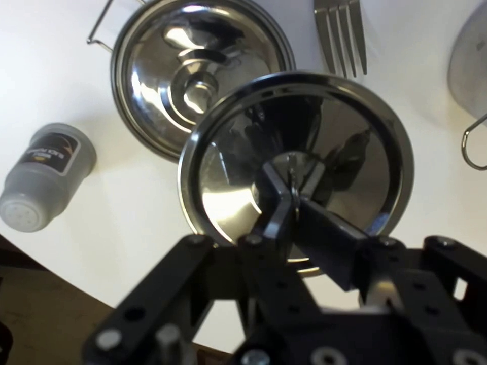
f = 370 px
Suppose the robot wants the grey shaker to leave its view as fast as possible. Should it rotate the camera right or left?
right
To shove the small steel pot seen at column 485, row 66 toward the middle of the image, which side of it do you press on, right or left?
right
